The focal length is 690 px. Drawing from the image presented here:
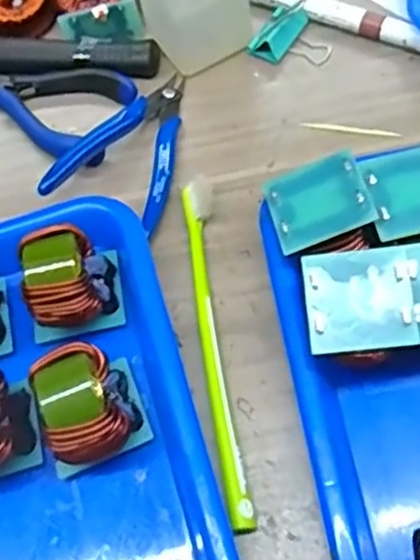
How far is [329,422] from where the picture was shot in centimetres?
31.2

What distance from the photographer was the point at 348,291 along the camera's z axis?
0.994ft

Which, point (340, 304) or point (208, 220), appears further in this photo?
point (208, 220)

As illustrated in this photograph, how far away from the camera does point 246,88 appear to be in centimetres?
44.1

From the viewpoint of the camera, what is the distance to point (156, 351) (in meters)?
0.357

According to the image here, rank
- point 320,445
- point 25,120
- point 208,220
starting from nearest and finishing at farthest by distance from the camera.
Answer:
point 320,445, point 208,220, point 25,120

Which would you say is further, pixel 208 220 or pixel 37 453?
pixel 208 220

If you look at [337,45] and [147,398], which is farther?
[337,45]

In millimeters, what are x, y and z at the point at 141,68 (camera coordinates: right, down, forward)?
(-43, -135, 447)

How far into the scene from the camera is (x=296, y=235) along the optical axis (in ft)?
1.072

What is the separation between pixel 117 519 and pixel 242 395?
8.1cm

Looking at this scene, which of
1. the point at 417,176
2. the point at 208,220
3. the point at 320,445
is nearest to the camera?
the point at 320,445

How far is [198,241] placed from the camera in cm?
38.4

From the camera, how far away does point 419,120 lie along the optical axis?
41.3 centimetres

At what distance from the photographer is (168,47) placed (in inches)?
17.75

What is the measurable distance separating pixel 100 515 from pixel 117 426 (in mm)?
49

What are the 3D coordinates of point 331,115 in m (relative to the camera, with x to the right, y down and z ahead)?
(0.075, -0.101, 0.422)

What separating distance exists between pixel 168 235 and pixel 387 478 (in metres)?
0.175

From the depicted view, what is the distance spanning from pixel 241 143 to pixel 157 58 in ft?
0.271

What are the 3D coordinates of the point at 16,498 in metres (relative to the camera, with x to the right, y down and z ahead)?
(-0.090, 0.102, 0.331)

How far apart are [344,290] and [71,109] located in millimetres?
237

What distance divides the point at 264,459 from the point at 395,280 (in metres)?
0.104

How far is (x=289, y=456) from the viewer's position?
1.065 feet
